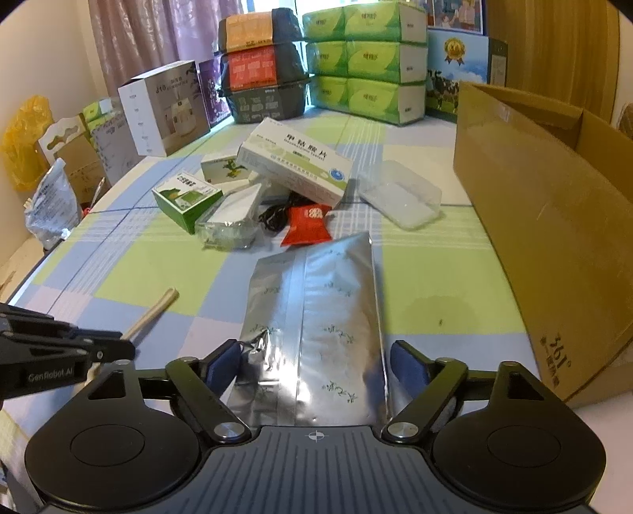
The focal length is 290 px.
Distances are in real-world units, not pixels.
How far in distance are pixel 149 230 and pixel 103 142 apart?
0.97 meters

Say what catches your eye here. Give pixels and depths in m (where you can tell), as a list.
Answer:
- spoon handle (154, 312): 0.230 m
- silver foil pouch (317, 308)
- open cardboard box (546, 222): 0.150 m

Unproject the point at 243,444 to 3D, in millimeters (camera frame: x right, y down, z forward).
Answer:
(-15, 35, 54)

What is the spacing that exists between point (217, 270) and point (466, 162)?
0.30 m

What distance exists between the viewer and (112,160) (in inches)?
37.95

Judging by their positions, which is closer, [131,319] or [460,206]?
[131,319]

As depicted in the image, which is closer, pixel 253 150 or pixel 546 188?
pixel 546 188

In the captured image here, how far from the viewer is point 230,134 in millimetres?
558

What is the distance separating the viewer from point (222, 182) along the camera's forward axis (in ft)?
1.30

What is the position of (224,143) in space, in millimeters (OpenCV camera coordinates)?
(-177, -254, 521)

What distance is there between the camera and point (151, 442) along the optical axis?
47 millimetres

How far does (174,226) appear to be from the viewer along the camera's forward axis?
1.101ft

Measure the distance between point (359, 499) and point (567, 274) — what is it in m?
0.17

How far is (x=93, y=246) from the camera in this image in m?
0.33

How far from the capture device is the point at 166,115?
478mm

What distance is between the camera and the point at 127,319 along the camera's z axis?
0.762 ft

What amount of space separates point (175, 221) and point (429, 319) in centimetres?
31.0

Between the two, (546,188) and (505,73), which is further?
(505,73)
